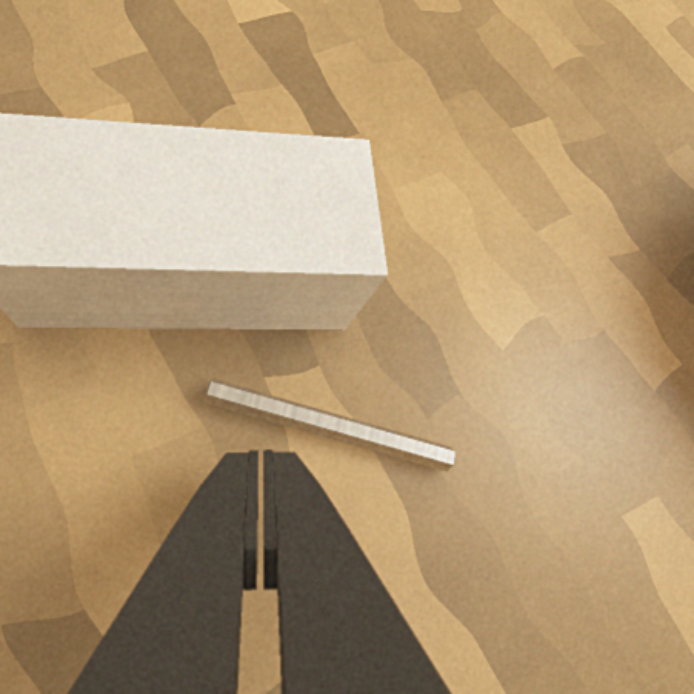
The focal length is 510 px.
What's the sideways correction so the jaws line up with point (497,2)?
10.6 cm to the right

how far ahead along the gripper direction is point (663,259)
6.6 cm

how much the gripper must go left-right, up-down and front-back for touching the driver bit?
1.9 cm to the right, then 0.5 cm up, then 1.3 cm forward

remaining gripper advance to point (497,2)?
12.7 cm

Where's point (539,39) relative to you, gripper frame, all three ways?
12.2 cm to the right, then 13.8 cm up, then 11.9 cm forward

